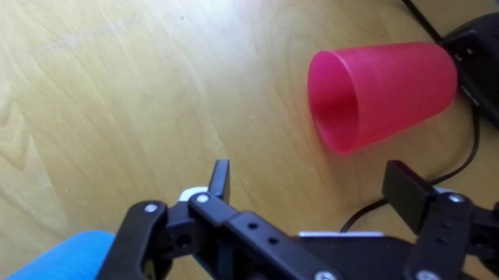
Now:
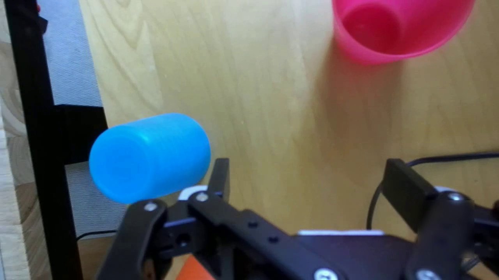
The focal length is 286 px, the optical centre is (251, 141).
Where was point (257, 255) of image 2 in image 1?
on the gripper
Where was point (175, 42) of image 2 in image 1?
[72, 150]
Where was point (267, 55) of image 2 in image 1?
[181, 142]
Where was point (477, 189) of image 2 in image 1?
hidden
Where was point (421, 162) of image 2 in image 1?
[364, 212]
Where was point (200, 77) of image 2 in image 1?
[109, 182]
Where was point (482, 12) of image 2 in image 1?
hidden
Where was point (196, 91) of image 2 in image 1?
[107, 199]
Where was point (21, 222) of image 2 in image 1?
out of view
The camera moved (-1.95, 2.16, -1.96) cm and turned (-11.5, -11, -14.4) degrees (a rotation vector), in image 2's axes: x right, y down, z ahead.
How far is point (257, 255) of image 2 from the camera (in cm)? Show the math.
In image 1: it moves with the camera, so can't triangulate
Estimated depth ≈ 8.1 cm
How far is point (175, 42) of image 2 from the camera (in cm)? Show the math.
In image 1: (72, 150)
Lens distortion: small
Corrected for the turn = (72, 150) rotated by (11.5, 11, 14.4) degrees = (147, 59)
Disparity in x = 147 - 175 = -28 px
Pixels from centre = 147 - 251 = -104 px
Depth = (focal length · move right - pixels from centre · move ahead) / disparity = (286 · (-1.95) - (-104) · (-1.96)) / (-28) = (-557.7 - 203.84) / (-28) = -761.54 / (-28) = 27.2 cm
